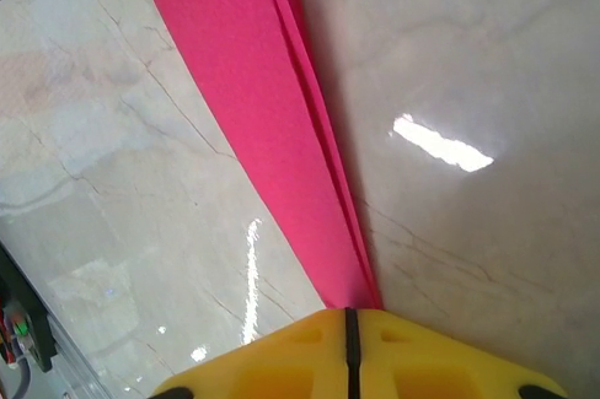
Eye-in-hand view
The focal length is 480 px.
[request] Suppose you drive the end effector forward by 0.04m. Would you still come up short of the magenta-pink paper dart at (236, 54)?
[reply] nope
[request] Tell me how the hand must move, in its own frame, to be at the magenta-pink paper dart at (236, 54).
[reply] 0.022m to the left, 0.050m up and 0.019m forward
